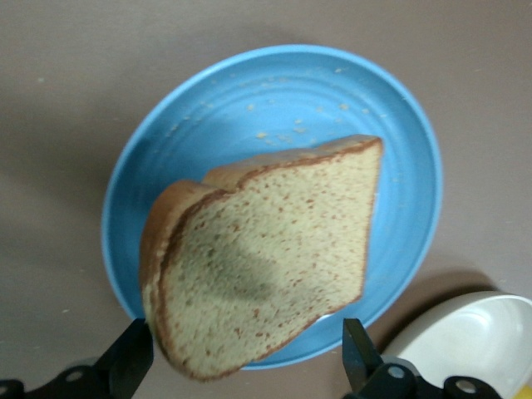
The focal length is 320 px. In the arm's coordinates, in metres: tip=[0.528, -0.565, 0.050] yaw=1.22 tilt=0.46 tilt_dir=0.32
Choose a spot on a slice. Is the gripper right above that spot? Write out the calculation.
Slice: at (266, 265)
Where the gripper would land: (248, 324)
Gap right in the image ≈ 0.010 m
Gap up in the image ≈ 0.033 m
Image right, in the arm's axes = (cos(yaw), sin(yaw)) = (cos(1.22), sin(1.22)) = (0.344, 0.939)
Image up, in the arm's axes = (-sin(yaw), cos(yaw)) = (-0.939, 0.344)
Move = gap right × image right + gap up × image up = 0.010 × (0.344, 0.939) + 0.033 × (-0.939, 0.344) = (-0.028, 0.021) m
Target = tip + move = (0.528, -0.565) + (-0.028, 0.021) = (0.500, -0.544) m
Length of the move = √((-0.028)² + 0.021²) = 0.035 m
Lined up (within 0.02 m)? 0.035 ≥ 0.02, so no
